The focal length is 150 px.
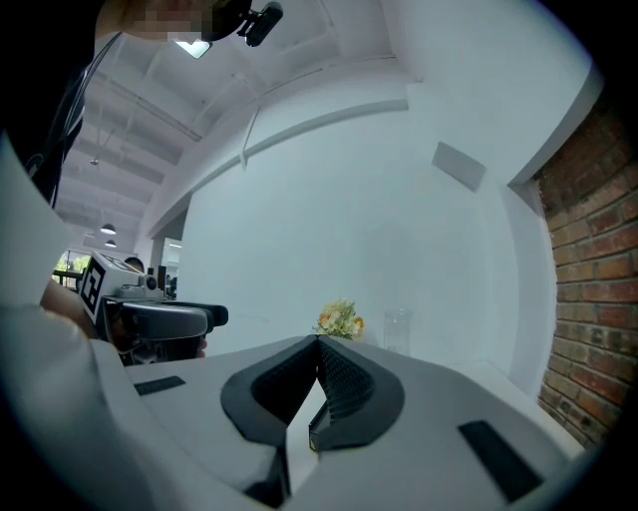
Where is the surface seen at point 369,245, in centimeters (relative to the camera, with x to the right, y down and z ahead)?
(20.8, -4.8, 61.3)

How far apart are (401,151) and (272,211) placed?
0.77 m

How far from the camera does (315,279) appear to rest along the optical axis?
2.232ft

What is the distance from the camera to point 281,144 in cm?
92.3

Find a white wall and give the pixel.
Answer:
(328, 199)

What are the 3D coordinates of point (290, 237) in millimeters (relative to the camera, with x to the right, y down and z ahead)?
(-151, -101, 767)

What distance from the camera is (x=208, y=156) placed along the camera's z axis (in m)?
1.35

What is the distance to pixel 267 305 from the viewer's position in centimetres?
76.3

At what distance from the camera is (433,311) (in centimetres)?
47.6

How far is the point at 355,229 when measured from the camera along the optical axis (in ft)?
2.11

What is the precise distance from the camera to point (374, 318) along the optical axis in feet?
1.84

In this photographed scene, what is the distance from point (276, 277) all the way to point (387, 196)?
667 millimetres

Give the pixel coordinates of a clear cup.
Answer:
(399,330)

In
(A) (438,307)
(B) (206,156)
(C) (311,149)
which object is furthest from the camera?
(B) (206,156)

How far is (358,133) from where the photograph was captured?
706mm

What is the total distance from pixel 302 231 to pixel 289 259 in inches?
6.29

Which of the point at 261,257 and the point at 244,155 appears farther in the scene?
the point at 244,155

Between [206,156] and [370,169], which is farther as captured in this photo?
[206,156]

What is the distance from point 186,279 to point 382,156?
1864 millimetres
